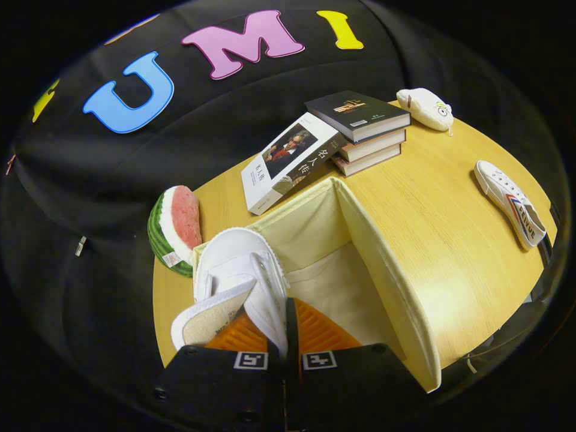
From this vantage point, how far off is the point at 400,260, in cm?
28.6cm
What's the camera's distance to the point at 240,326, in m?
0.095m
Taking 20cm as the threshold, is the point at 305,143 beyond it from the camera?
yep
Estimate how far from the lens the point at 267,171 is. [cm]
44.1cm
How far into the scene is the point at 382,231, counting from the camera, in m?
0.328m
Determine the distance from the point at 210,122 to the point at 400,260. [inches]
27.5in
